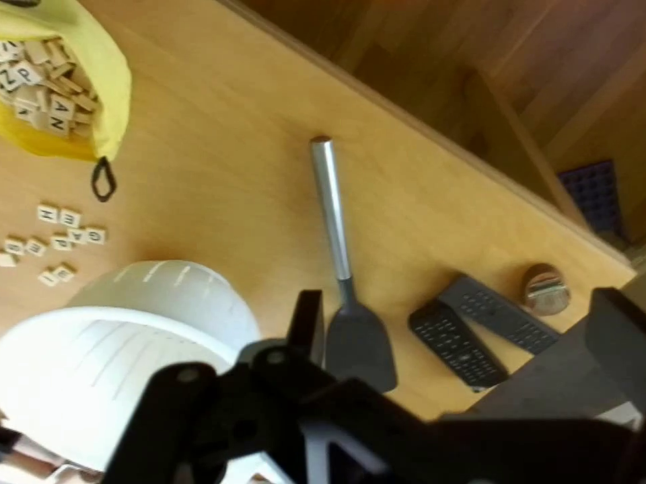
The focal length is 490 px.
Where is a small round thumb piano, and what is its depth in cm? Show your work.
Pixel: (546, 290)
Opposite edges: (523, 291), (569, 291)
Span in the image = 569 − 523 = 46 px
True span ≈ 5.3 cm
Depth = focal length × true span ÷ span in the image = 490 × 5.3 ÷ 46 = 56.5 cm
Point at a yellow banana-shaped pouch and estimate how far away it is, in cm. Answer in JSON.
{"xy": [117, 87], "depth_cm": 41.9}
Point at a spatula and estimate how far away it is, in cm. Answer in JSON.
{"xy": [334, 208], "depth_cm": 50.6}
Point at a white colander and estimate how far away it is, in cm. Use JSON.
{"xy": [114, 384], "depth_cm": 57.8}
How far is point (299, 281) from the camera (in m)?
0.591
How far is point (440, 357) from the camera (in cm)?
61.9
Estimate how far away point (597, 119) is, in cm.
128.7
